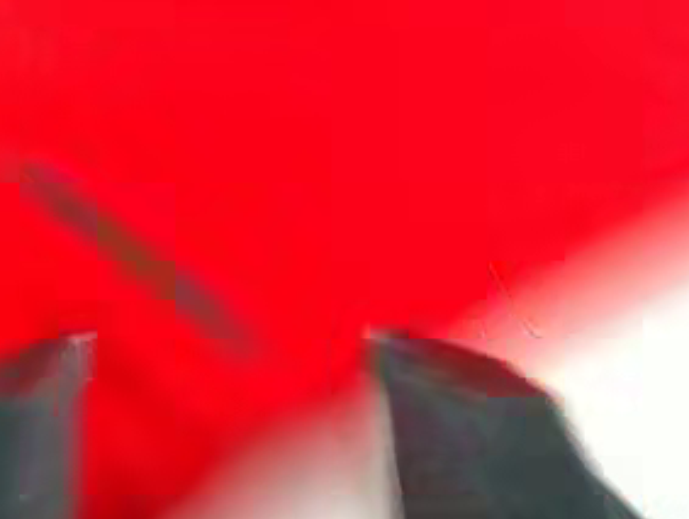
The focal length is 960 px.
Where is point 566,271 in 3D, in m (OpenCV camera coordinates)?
(0.033, 0.002, 0.152)

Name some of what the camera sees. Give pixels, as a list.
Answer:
- bright red cotton t-shirt (200, 130)

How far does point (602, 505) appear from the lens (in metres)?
0.07

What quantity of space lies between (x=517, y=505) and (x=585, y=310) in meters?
0.09

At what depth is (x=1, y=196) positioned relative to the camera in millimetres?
170

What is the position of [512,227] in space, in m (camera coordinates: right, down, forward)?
(0.026, -0.005, 0.157)

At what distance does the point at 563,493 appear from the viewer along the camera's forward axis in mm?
69

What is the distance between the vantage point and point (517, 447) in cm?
7.3

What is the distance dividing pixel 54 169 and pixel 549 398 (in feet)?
0.39

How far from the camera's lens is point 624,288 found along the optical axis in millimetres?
151

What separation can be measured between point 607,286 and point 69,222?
0.09 m

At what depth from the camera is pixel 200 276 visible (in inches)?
5.86

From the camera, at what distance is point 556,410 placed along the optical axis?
7.8 centimetres

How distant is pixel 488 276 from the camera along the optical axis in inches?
5.94
